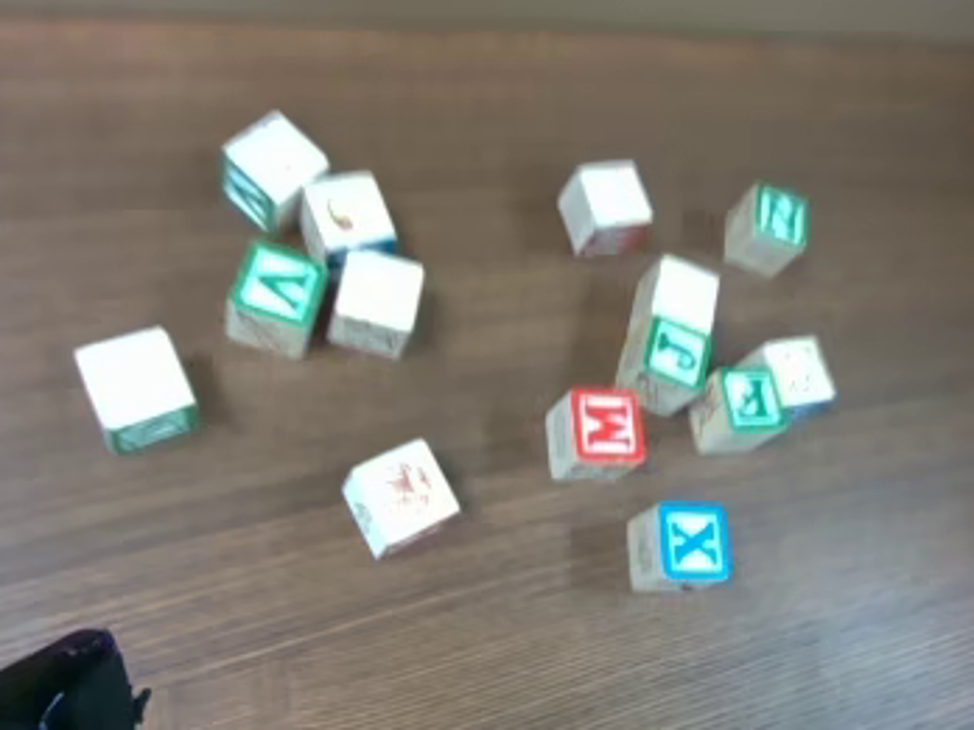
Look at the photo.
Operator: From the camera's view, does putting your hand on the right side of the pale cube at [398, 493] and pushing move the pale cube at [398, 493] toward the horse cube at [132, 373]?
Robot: yes
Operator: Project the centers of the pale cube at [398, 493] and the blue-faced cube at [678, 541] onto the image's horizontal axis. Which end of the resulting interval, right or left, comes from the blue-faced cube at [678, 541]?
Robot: right
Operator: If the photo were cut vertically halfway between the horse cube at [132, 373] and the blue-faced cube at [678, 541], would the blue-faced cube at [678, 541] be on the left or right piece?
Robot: right
